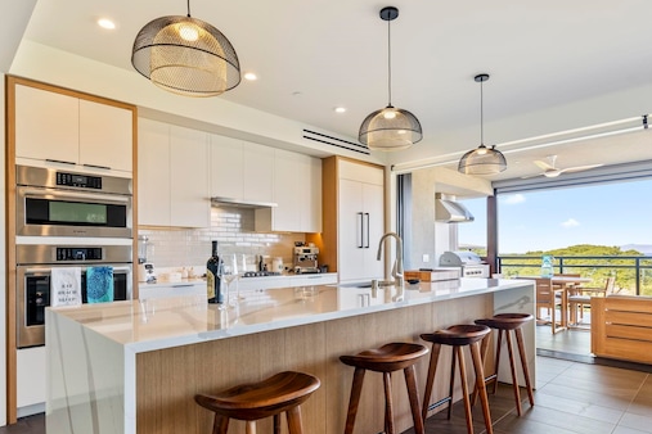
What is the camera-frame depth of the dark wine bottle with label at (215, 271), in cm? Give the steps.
Opposite edges: (214, 239), (213, 303)
Physical span parallel to the image plane ≈ 30.8 cm
Span in the image = √((214 − 213)² + (303 − 239)²) = 64 px
Focal length ≈ 400 px
Depth = focal length × physical span ÷ span in the image = 400 × 30.8 ÷ 64 = 192.5 cm
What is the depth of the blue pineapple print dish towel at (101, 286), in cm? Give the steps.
Opposite edges: (99, 265), (99, 303)
Physical span parallel to the image plane ≈ 30.1 cm
Span in the image = 303 − 265 = 38 px
Depth = focal length × physical span ÷ span in the image = 400 × 30.1 ÷ 38 = 316.8 cm
